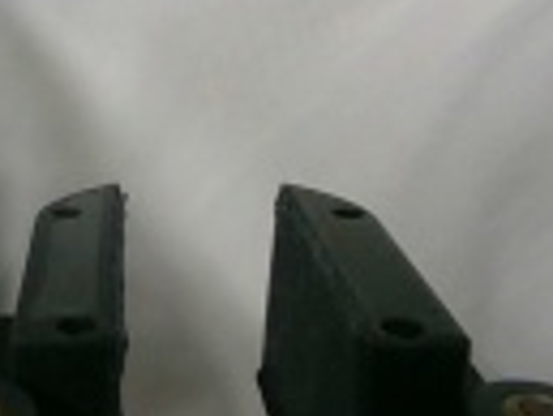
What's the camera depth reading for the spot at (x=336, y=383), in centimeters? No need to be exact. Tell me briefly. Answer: Close to 8cm.
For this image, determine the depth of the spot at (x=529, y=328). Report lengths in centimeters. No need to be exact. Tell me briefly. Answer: Maybe 17cm.
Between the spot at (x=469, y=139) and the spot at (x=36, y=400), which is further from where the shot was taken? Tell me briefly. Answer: The spot at (x=469, y=139) is more distant.
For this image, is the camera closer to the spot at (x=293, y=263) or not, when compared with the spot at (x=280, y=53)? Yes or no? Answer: Yes
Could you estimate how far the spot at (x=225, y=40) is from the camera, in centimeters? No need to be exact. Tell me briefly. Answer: 20cm from the camera.
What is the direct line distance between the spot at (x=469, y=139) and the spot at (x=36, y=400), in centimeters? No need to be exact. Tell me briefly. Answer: It's about 12cm.
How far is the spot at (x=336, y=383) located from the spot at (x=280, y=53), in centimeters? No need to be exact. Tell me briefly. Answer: Roughly 12cm.
